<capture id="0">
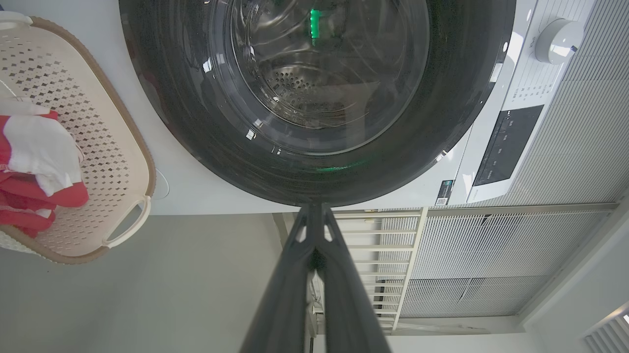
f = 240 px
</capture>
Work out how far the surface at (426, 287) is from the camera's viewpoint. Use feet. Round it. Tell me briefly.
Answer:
Estimated at 7 ft.
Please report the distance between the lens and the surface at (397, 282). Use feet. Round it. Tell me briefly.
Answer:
That's 7 ft.
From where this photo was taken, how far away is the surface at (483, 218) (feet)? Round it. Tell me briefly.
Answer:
About 6 ft.
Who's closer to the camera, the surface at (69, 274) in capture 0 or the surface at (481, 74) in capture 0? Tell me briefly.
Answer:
The surface at (481, 74) in capture 0.
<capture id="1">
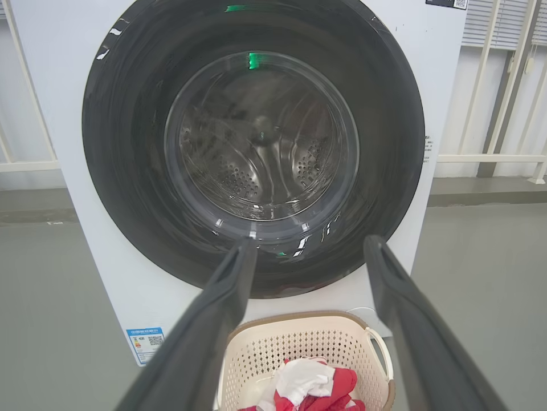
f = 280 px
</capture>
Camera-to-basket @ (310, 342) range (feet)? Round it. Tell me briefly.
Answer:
It's 2 ft away.
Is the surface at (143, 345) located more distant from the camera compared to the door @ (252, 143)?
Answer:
yes
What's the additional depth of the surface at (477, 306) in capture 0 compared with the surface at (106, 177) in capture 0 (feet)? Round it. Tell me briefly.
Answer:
6 ft more distance.
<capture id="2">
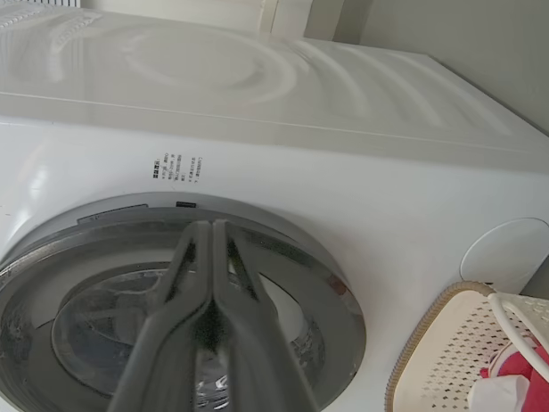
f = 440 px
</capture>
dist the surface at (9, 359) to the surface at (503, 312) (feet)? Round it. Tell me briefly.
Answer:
My estimate is 2 ft.
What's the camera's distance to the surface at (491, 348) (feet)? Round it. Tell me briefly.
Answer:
2 ft or so.
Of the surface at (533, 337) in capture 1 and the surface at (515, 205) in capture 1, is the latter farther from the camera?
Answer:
yes
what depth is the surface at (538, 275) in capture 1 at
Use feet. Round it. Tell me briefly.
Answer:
Depth: 3 ft.
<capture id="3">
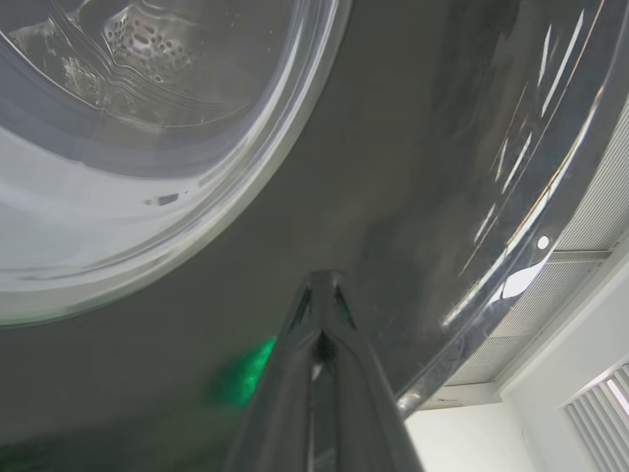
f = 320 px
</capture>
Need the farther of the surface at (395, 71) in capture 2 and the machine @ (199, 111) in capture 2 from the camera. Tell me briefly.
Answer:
The surface at (395, 71) in capture 2 is the farther one.
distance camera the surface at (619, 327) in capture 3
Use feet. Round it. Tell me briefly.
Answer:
Looks like 5 ft.
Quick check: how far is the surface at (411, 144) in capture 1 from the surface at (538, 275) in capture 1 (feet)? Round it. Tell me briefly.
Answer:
3 ft or so.
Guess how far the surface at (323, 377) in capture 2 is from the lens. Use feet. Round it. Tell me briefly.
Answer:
I'd estimate 2 ft.
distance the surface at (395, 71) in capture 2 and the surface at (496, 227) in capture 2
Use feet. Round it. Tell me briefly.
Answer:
It comes to 1 ft.
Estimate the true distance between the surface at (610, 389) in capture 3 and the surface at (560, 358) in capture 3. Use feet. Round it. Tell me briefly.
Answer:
My estimate is 1 ft.
